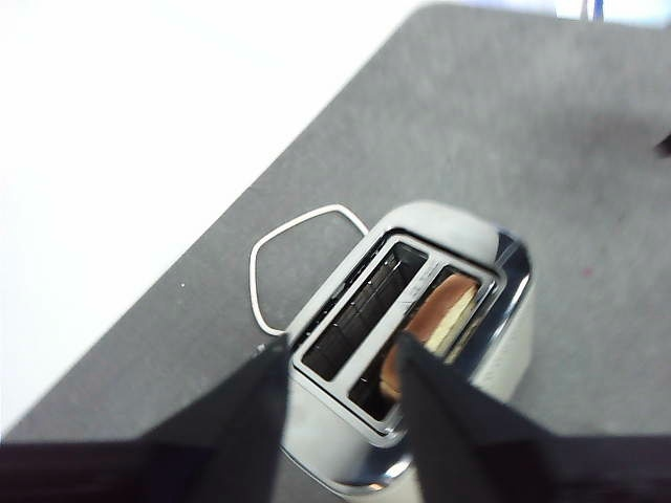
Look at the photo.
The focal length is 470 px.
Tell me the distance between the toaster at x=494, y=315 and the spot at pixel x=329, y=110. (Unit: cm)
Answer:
61.1 cm
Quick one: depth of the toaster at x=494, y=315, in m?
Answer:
0.368 m
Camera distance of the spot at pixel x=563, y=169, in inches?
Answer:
25.7 in
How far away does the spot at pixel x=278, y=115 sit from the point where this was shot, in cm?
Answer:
79.1 cm
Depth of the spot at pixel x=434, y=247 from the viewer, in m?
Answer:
0.428 m
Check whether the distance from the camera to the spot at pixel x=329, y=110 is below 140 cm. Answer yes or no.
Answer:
yes
